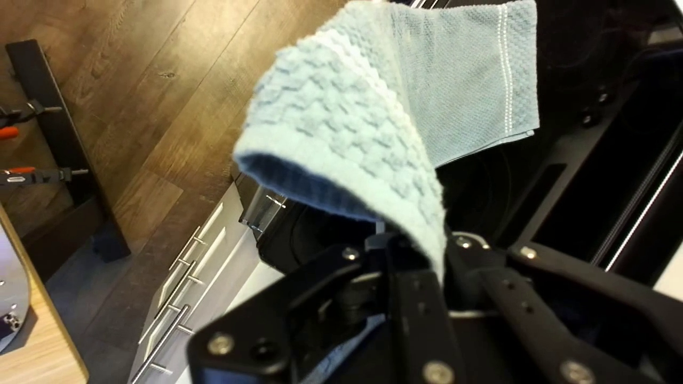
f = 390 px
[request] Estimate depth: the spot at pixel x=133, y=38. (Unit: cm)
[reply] Depth: 120.9 cm.
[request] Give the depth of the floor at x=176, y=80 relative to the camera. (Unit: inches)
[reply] Roughly 49.8 in.
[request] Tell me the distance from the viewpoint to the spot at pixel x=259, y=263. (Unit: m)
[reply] That's 0.537 m.
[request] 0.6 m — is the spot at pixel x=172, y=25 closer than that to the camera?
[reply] No.
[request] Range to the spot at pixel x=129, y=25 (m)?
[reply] Somewhere near 1.201 m.
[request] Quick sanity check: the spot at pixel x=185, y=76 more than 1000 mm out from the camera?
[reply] Yes.
